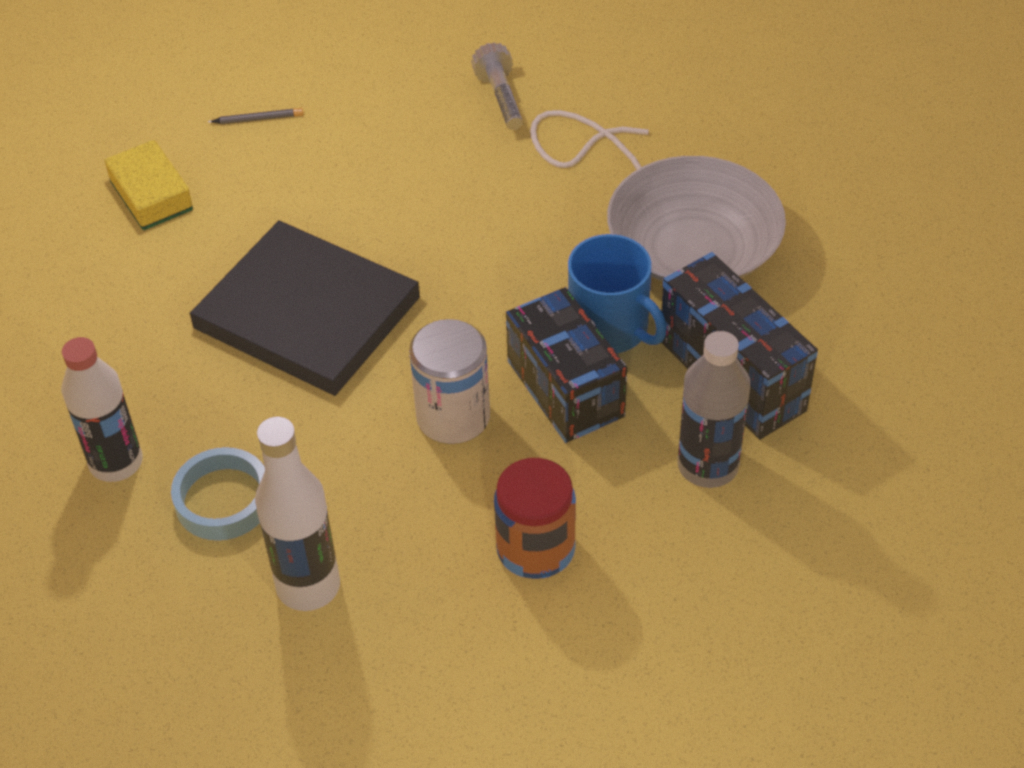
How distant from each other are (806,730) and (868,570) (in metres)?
0.18

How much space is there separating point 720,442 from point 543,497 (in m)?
0.19

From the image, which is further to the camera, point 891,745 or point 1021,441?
point 1021,441

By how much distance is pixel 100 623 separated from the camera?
156.8 centimetres

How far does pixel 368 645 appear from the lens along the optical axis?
154.6cm

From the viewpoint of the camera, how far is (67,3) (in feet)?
7.03

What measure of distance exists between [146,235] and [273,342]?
24.3cm

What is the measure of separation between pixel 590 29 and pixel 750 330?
599 mm

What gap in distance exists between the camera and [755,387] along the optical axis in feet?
5.38

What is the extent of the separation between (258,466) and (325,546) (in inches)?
6.52

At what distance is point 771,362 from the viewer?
1620 mm

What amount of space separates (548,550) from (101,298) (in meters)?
0.60

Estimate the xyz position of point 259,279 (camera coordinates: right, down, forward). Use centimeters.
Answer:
(-26.6, -11.0, 180.0)

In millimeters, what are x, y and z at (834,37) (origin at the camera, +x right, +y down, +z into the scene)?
(390, -419, 2068)

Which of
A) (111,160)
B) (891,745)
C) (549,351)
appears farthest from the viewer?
(111,160)

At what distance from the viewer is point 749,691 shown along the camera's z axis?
1508 mm

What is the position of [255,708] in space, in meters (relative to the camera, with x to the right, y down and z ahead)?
(-0.226, 0.286, 1.508)

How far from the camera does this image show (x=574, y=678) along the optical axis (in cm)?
152.0

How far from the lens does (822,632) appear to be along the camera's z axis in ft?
5.07

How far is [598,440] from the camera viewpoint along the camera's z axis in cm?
168.8

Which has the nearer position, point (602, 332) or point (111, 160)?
point (602, 332)

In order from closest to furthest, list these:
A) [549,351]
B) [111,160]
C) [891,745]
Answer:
[891,745] → [549,351] → [111,160]
